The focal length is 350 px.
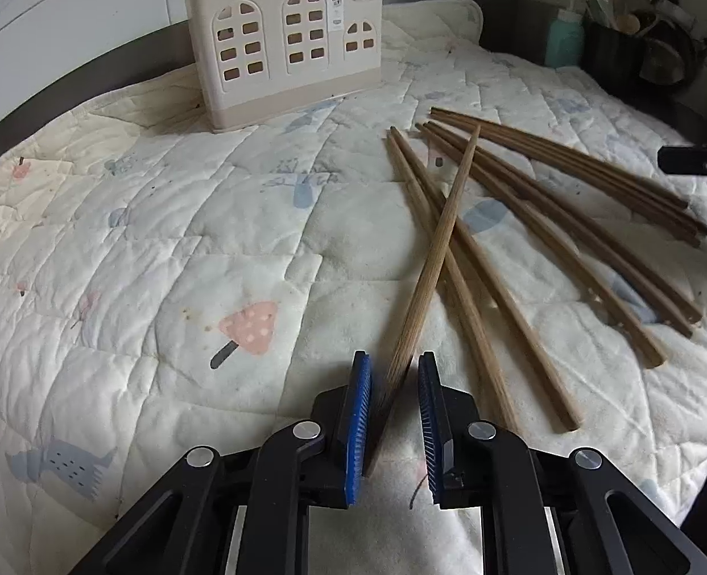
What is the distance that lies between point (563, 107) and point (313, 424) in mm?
389

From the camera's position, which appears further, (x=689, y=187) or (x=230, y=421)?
(x=689, y=187)

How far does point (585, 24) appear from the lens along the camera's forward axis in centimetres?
36.8

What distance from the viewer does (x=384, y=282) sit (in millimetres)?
156

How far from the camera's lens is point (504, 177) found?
0.660 ft

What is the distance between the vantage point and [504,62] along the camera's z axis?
416 millimetres

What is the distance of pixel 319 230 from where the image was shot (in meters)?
0.18

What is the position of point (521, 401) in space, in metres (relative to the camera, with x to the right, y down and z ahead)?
(0.061, 0.043, 0.114)

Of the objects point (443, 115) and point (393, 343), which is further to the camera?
point (443, 115)

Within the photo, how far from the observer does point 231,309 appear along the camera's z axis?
0.498ft

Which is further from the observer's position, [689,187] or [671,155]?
[689,187]

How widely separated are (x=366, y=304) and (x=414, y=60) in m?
0.43

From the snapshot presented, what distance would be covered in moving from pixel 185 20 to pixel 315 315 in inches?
15.28

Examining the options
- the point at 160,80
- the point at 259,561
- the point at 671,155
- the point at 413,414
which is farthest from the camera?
the point at 160,80

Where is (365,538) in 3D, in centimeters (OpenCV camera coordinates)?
(0.1, 7.8, 8.9)

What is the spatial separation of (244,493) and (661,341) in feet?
0.58

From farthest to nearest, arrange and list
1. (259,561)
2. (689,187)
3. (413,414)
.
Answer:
(689,187)
(413,414)
(259,561)

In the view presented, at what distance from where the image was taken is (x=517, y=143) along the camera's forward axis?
22.7 cm

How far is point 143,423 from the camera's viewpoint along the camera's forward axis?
0.383 feet

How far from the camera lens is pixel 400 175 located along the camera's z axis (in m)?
0.21

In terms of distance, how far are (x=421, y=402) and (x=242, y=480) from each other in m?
0.06

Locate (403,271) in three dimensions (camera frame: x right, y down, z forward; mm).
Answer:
(23, -7, 159)

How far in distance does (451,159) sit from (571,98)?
24.7cm
